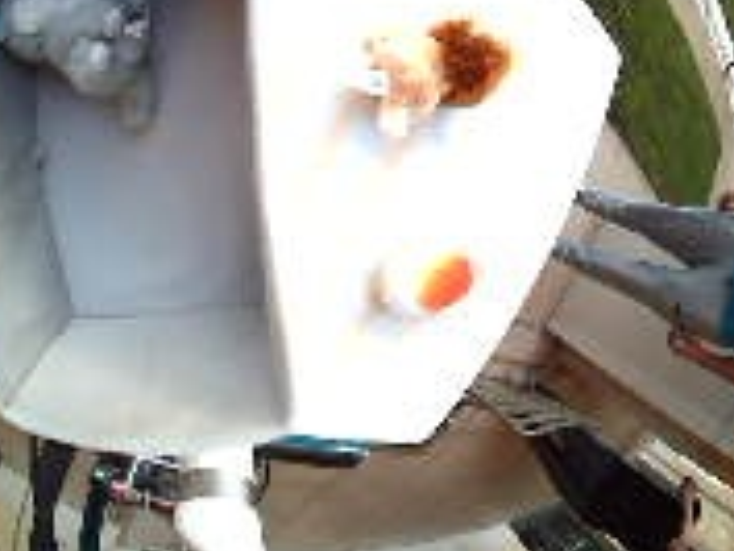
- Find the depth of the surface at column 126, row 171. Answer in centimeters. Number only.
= 21.4
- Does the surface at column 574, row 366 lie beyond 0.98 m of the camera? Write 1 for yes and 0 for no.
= 1
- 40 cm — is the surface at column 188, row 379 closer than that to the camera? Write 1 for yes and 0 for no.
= 1
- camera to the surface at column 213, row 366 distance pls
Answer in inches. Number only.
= 8.9
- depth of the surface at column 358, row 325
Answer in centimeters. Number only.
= 36.4
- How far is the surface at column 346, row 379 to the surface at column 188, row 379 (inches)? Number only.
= 8.4
